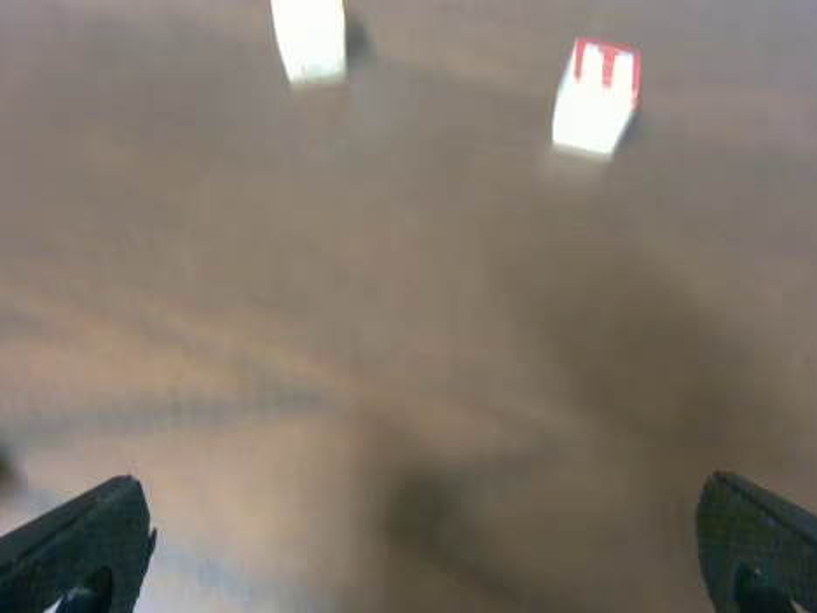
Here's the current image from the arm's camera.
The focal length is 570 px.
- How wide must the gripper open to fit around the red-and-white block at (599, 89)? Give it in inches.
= 1.4
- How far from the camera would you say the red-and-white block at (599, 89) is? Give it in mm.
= 243
